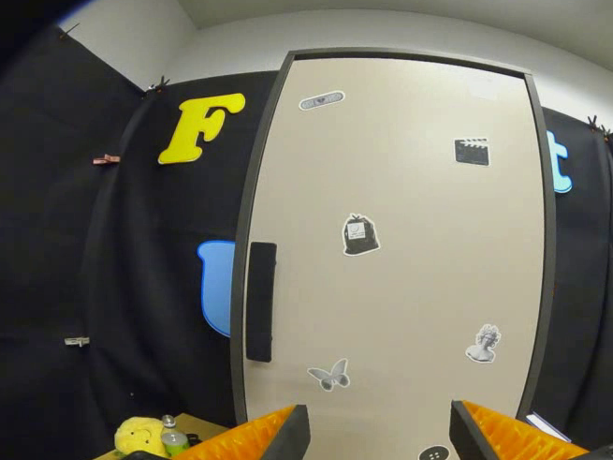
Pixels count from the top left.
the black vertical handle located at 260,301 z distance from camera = 32.6 cm.
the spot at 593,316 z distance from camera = 61.4 cm.
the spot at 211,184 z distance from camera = 101.2 cm.
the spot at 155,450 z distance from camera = 43.5 cm.
